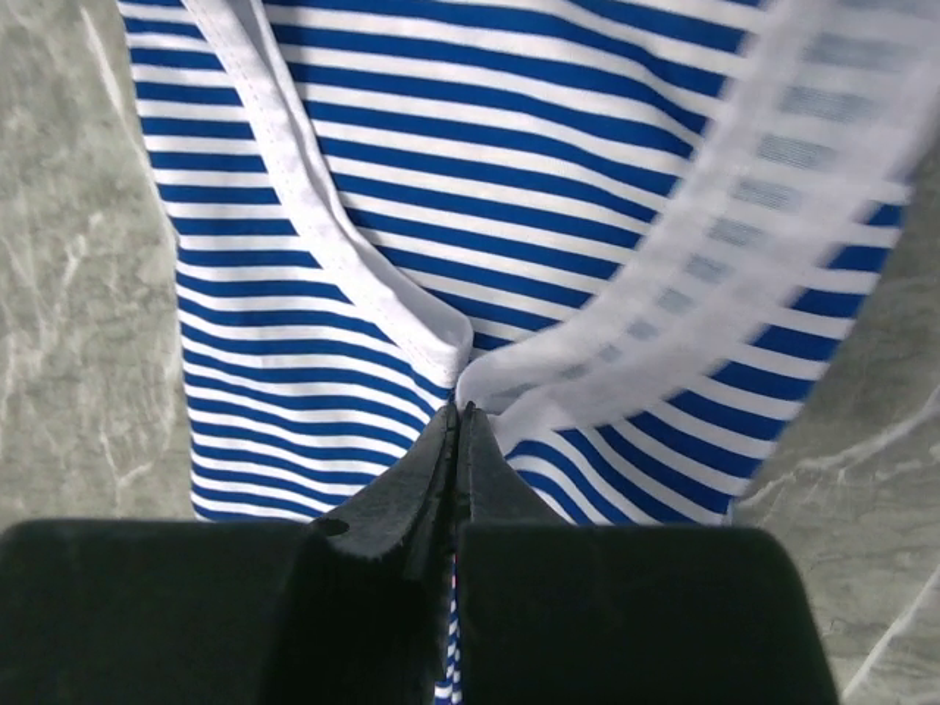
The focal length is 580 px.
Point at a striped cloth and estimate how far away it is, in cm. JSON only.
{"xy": [605, 221], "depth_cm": 14.8}
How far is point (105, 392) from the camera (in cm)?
24.4
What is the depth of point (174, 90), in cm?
16.8
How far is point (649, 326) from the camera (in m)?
0.151
